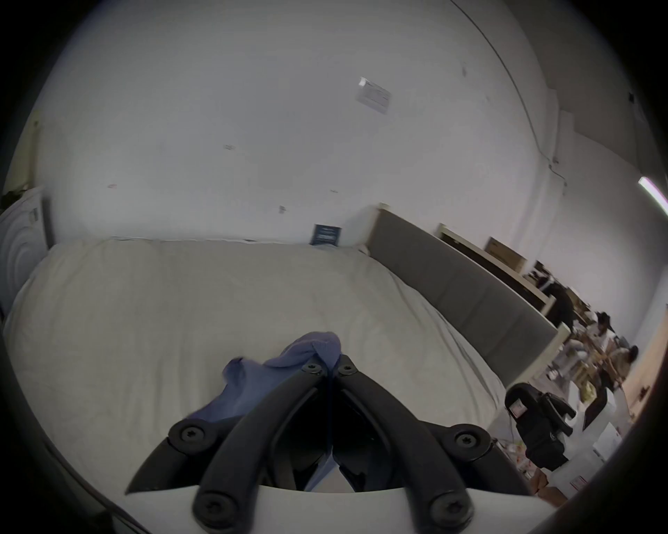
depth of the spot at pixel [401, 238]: 40 inches
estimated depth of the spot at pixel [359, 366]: 20 inches
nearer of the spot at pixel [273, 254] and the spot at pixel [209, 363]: the spot at pixel [209, 363]
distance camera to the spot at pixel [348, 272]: 38 inches
